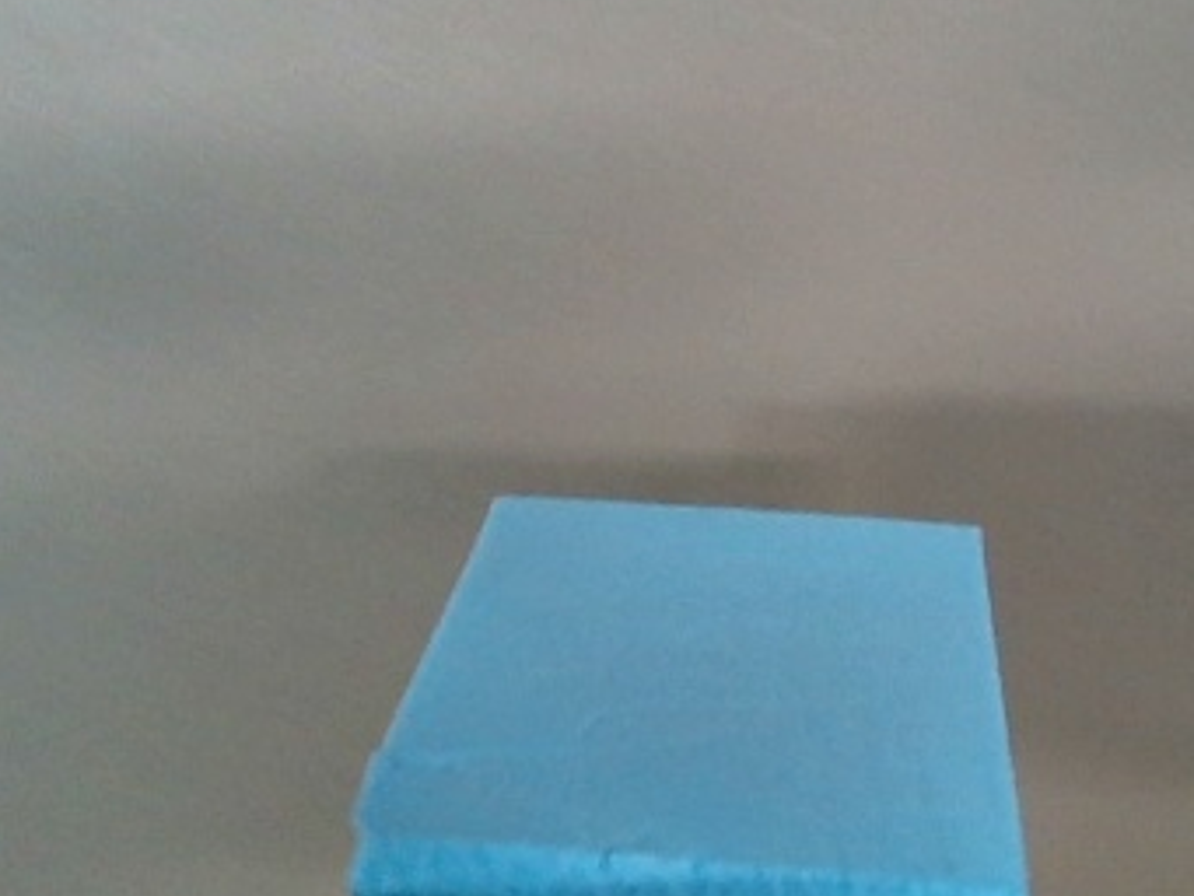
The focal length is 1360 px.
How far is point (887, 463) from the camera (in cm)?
21.5
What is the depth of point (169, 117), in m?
0.21
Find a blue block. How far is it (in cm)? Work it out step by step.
Position in the image: (691, 883)
Edges: (355, 866), (1024, 866)
Size in pixels = 1024 - 355 = 669 px
Actual size ~ 5.7 cm
Depth = focal length * actual size / size in pixels = 1360 * 5.7 / 669 = 11.6 cm
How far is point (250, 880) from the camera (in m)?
0.24
